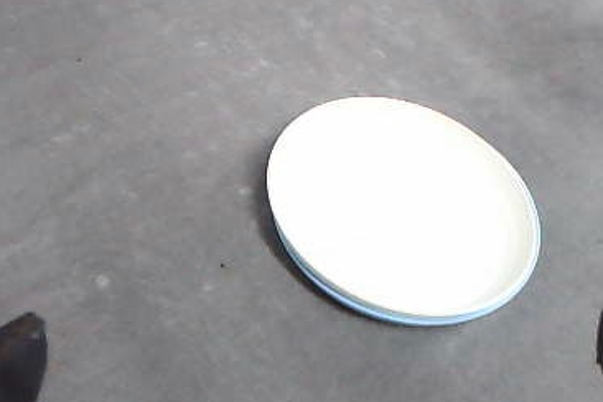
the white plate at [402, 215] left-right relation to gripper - right
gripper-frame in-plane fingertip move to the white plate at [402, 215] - right 5.7 cm, then down 17.1 cm
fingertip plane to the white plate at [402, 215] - 40.5 cm
